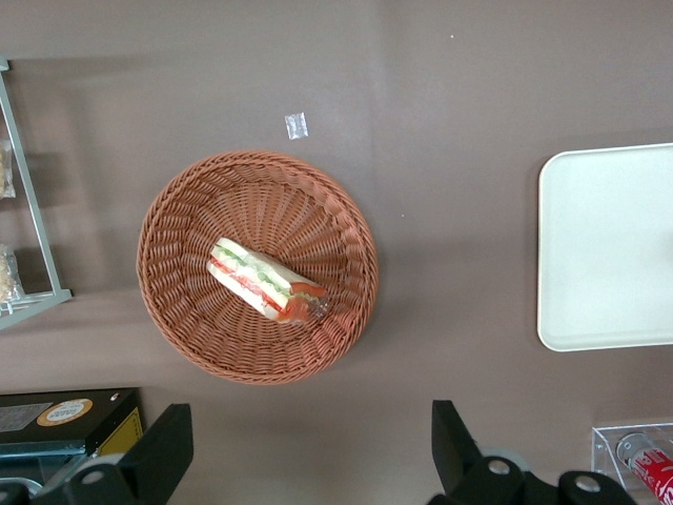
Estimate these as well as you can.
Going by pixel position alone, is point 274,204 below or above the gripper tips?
In the image, point 274,204 is above the gripper tips.
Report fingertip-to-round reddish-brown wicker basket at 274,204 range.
Around 38.4 centimetres, I'd say.
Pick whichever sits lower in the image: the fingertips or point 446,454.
Point 446,454 is lower in the image.
